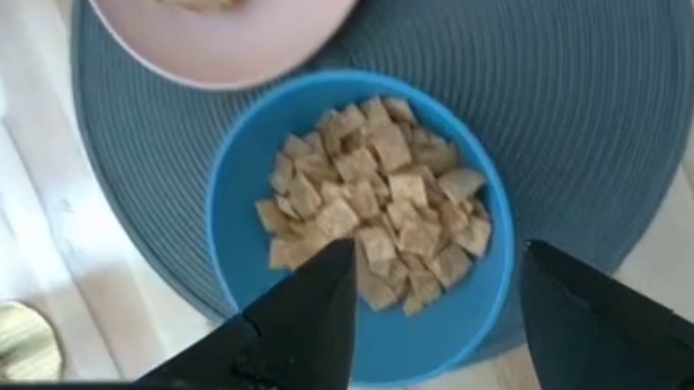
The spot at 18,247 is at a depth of 45.3 centimetres.
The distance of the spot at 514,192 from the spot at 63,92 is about 30.8 centimetres.
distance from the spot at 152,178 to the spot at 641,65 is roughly 30.1 centimetres
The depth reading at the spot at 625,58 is 27.0 centimetres.
